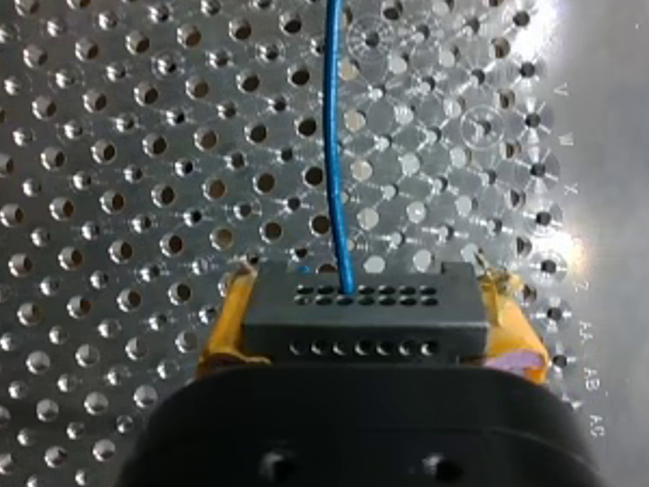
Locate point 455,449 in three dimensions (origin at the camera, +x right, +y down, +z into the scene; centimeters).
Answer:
(1.5, 2.3, 7.3)

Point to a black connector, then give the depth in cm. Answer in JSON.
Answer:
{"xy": [360, 312], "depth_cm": 11.1}

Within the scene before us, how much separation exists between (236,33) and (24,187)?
0.355ft

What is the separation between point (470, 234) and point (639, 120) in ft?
0.279

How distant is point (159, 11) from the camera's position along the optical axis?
272mm

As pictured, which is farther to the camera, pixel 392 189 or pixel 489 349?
pixel 392 189

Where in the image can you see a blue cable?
[334,130]

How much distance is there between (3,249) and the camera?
0.282 meters

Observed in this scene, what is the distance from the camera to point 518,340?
0.112m

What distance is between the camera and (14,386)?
285 mm

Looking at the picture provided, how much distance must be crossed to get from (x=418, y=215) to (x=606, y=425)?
4.86 inches

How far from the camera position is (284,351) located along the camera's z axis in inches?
4.40

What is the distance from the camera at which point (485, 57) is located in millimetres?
266

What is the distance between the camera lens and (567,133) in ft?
0.881

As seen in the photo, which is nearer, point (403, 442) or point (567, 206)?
point (403, 442)

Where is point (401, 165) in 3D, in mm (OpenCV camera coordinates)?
(32, -33, 272)

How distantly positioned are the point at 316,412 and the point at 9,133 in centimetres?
24.8

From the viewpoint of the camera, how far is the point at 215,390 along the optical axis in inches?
3.26
